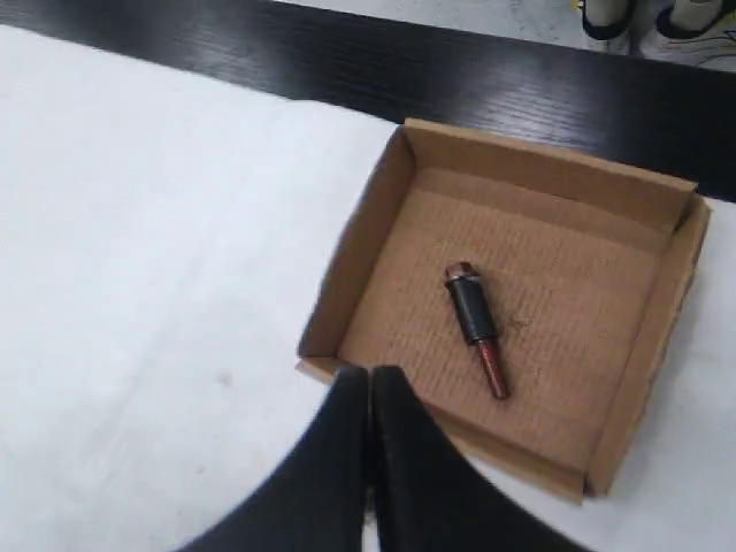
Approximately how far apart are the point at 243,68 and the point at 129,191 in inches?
4.87

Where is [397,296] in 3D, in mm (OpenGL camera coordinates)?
(17, -27, -327)

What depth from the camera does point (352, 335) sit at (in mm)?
329

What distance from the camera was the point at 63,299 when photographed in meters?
0.407

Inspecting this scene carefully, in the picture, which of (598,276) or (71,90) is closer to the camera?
(598,276)

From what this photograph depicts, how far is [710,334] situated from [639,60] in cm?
15.8

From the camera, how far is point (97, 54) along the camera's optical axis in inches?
18.63

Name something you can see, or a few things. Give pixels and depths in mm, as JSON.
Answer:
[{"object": "box", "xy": [344, 259], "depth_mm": 316}]

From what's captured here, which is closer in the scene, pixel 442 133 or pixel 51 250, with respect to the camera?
pixel 442 133

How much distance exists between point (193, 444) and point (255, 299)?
0.094 metres

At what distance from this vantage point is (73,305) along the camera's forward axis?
403 mm

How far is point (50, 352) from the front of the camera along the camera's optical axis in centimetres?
39.7

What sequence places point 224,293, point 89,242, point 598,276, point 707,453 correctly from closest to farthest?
point 707,453
point 598,276
point 224,293
point 89,242

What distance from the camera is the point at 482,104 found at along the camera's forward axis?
34.9cm

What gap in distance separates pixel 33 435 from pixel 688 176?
1.420ft

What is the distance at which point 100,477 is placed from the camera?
355mm

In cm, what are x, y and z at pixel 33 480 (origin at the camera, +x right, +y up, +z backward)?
(-21.8, -15.1, -37.0)

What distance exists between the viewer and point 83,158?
0.443 meters
